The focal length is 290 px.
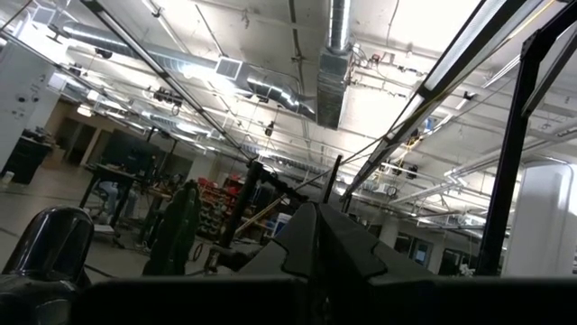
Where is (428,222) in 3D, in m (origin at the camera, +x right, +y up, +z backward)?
(2.077, -0.852, -4.400)

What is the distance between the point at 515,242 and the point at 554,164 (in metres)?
0.93

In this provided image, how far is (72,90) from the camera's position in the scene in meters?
4.70

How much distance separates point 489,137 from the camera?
314.3cm

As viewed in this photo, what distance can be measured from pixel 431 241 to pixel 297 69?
3.16m

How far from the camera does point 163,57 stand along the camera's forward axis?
3509 mm

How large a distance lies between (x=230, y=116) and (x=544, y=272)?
176.71 inches

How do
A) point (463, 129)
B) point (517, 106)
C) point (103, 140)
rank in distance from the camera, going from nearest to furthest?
point (517, 106), point (463, 129), point (103, 140)

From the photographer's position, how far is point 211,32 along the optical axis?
125.51 inches

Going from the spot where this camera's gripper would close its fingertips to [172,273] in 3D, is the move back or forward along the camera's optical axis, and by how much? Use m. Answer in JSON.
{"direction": "forward", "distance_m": 0.361}

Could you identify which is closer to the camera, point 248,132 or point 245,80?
point 245,80

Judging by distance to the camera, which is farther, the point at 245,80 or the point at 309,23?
the point at 245,80

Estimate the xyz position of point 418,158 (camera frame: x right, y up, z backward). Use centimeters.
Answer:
(185.5, 11.1, -424.4)

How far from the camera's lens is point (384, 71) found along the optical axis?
2.80 m

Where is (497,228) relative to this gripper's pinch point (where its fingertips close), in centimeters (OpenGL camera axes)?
(43.0, -11.5, -50.9)

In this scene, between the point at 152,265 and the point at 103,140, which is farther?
the point at 103,140

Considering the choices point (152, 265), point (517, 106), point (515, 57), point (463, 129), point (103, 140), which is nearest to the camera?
point (152, 265)

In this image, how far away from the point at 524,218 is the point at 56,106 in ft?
21.84

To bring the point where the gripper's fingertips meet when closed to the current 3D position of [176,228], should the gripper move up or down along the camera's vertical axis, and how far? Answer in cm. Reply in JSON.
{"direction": "down", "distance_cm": 8.4}

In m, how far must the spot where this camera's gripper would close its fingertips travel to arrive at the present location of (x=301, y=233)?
0.03

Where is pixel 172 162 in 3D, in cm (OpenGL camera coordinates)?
(-188.7, 6.4, -464.4)

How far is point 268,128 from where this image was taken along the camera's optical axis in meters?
4.77

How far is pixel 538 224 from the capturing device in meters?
3.03

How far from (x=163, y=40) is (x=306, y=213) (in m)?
4.19

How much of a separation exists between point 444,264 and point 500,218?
423.8 centimetres

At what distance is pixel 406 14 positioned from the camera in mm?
2173

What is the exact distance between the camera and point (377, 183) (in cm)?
456.7
